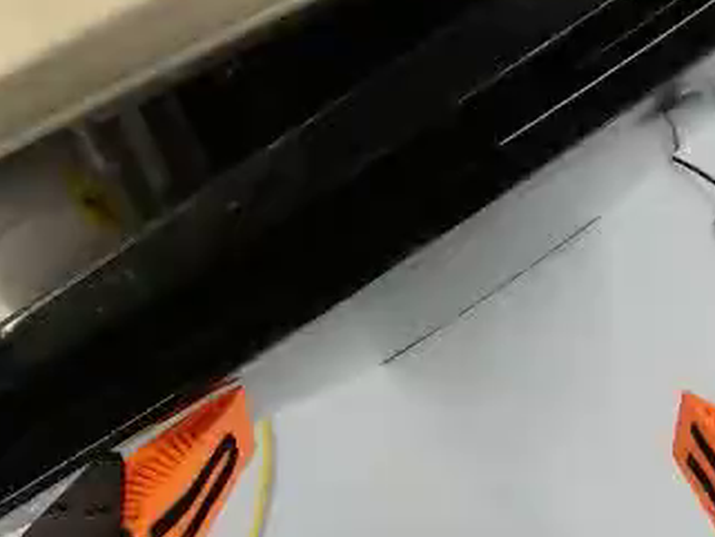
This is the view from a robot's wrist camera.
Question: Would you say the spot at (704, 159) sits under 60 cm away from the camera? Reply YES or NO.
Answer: NO

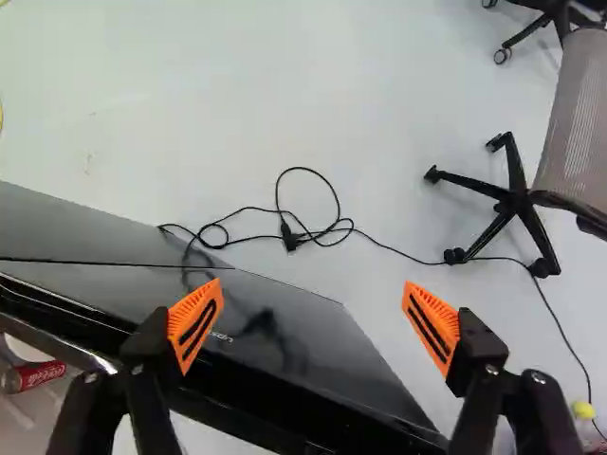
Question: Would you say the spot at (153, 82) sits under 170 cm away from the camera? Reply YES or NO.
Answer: YES

